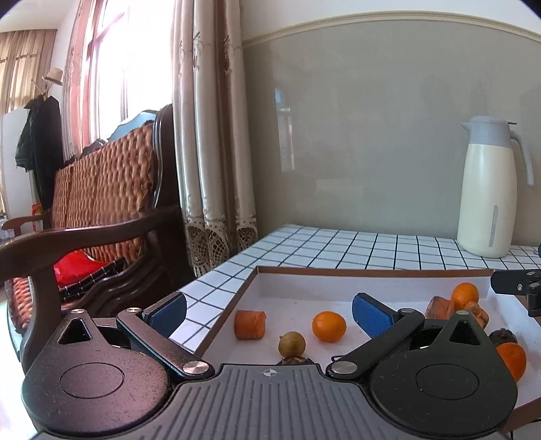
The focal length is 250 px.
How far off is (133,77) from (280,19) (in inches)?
37.14

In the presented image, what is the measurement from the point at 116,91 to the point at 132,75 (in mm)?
197

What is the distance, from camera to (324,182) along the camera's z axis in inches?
24.39

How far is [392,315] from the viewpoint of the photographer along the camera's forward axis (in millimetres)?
95

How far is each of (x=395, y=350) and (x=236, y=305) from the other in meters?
0.203

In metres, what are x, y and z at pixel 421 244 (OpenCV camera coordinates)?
(0.320, 0.022, 0.465)

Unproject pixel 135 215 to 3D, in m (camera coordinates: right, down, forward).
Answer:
(-0.405, -0.056, 0.683)

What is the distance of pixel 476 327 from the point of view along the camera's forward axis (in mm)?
67

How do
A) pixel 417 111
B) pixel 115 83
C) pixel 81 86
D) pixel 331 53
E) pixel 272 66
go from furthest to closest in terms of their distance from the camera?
pixel 81 86, pixel 115 83, pixel 272 66, pixel 331 53, pixel 417 111

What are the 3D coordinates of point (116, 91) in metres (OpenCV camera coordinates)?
(-0.928, -0.856, 1.136)

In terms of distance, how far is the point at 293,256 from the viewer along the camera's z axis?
46.7cm

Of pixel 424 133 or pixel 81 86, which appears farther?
pixel 81 86

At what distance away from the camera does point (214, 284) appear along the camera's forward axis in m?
0.376

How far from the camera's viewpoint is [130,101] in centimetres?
109.3

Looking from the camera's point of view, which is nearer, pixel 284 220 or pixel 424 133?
pixel 424 133

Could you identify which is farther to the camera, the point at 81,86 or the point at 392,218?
the point at 81,86

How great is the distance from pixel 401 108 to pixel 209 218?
546 mm

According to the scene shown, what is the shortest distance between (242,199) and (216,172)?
0.327 feet

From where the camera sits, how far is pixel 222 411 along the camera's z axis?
4.5 centimetres

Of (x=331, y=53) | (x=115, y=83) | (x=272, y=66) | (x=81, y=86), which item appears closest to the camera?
(x=331, y=53)

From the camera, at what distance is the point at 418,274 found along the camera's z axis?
0.882 ft

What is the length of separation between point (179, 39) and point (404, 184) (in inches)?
28.76

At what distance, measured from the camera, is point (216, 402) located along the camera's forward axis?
0.155 ft
